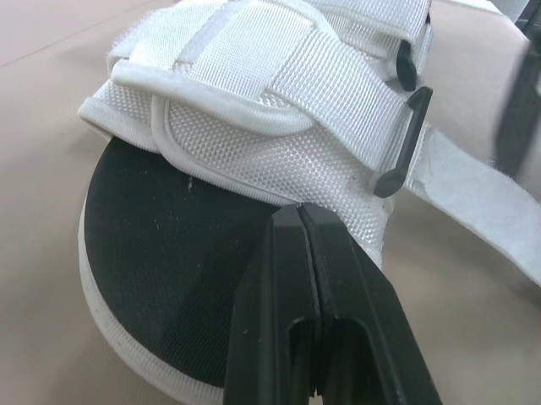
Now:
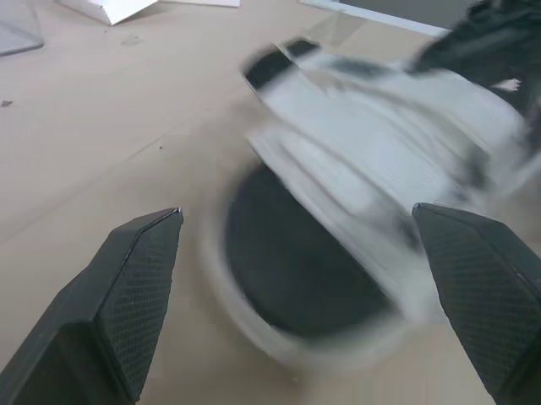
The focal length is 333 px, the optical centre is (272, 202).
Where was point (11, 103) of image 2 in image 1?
out of view
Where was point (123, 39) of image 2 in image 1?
out of view
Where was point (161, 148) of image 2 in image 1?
out of view
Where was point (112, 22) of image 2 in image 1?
out of view
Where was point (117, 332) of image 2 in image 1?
on the gripper
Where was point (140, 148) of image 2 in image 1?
out of view
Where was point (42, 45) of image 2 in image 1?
out of view
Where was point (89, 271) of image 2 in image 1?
on the gripper
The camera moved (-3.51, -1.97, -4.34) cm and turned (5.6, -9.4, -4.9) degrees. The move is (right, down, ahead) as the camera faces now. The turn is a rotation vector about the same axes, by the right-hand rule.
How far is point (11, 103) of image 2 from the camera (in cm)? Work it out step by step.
Same point in image 1: out of view, so can't triangulate
Depth by eye ≈ 23.5 cm
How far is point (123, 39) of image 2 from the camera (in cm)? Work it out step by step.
Same point in image 1: out of view, so can't triangulate
Depth by eye ≈ 36.3 cm
